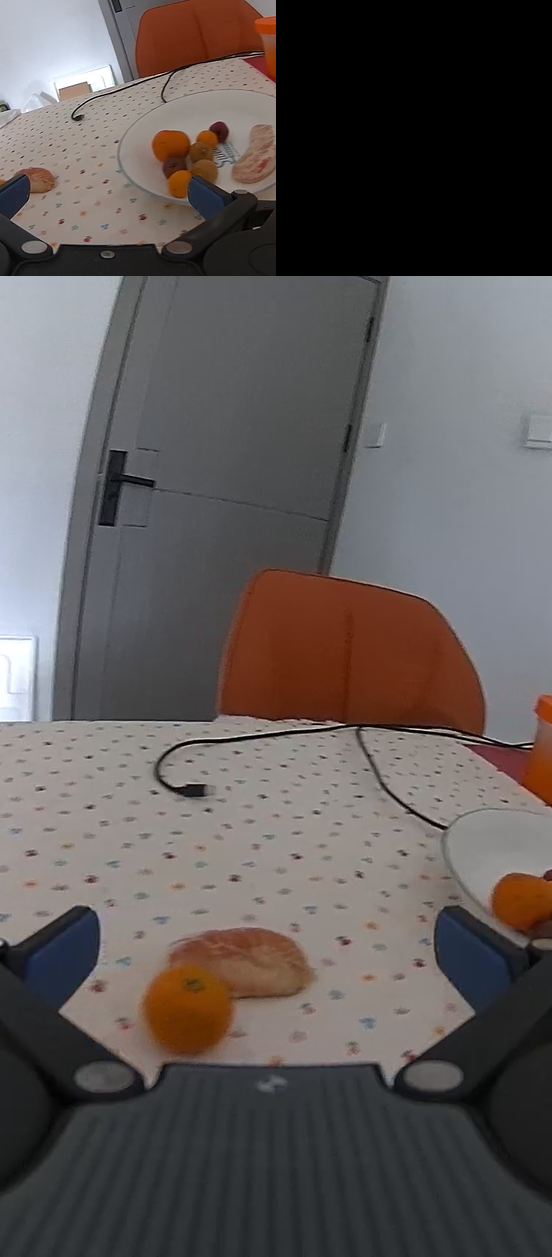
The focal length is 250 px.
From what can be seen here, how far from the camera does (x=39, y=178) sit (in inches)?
12.08

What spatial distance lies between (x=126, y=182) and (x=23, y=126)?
0.372m

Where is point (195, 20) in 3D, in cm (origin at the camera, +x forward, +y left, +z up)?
(75.4, -20.2, 38.9)

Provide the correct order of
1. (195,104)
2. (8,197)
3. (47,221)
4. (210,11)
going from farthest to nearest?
(210,11) > (195,104) > (47,221) > (8,197)

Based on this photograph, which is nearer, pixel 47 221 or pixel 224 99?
pixel 47 221

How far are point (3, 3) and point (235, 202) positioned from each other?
2.034 meters

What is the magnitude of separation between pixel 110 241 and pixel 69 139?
0.244 metres

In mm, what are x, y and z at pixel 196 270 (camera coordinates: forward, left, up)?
(52, -15, -32)

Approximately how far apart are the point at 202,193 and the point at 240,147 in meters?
0.180

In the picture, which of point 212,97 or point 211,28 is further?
point 211,28

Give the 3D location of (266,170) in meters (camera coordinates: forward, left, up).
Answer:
(0.210, -0.122, -0.033)

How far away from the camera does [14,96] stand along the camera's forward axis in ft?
6.133

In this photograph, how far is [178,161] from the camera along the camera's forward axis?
0.809 feet

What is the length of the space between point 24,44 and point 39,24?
0.675ft

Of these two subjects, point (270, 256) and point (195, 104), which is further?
point (195, 104)

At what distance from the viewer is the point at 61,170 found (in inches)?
13.32

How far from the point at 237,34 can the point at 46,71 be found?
1508 mm

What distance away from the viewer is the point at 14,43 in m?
1.652

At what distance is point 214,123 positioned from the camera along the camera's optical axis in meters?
0.291

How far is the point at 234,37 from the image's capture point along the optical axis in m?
0.730

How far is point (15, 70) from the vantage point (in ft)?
5.784

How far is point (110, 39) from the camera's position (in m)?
1.692

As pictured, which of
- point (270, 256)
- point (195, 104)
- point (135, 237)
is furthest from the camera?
point (195, 104)
